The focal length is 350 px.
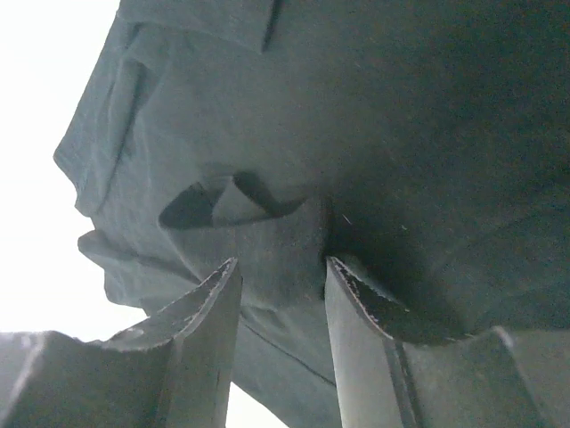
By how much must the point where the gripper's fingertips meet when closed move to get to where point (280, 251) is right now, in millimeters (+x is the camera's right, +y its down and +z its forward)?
(-1, -1, 26)

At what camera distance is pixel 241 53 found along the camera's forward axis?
17.4cm

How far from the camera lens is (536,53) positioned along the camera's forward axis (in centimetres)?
9.6

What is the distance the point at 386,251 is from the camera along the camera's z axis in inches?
6.33

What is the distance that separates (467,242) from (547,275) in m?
0.03

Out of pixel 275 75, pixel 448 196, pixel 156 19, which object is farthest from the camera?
pixel 156 19

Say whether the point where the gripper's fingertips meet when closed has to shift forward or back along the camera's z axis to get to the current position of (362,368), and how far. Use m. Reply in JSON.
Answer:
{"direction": "back", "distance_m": 0.079}

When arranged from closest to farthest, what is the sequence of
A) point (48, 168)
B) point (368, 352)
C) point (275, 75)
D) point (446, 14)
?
point (368, 352) → point (446, 14) → point (275, 75) → point (48, 168)

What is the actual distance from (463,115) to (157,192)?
10.41 inches

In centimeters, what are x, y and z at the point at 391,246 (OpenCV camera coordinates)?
(4.8, 1.3, 15.8)

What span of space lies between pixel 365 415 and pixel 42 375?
0.210 ft

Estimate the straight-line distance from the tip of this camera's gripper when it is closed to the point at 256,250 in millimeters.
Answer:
36

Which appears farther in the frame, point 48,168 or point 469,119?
point 48,168

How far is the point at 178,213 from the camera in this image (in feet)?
0.72

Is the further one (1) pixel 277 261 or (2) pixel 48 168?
(2) pixel 48 168

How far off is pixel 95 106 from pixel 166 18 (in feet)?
0.61

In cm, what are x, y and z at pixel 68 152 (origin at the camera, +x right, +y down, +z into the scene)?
(-29.7, -9.1, 47.0)

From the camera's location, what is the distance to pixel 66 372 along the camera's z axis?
3.4 centimetres

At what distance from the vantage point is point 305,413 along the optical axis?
27.0 cm

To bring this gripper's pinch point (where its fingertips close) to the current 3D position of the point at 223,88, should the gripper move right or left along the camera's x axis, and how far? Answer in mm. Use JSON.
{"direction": "left", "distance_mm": 33}

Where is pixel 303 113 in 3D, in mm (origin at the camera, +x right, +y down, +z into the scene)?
(8, -49, 163)

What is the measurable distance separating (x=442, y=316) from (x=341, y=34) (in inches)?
4.97

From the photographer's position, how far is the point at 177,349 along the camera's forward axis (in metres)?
0.06

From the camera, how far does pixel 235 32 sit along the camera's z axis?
166 millimetres

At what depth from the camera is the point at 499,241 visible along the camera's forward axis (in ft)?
0.41

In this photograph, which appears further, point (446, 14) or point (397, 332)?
point (446, 14)

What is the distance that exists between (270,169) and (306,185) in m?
0.03
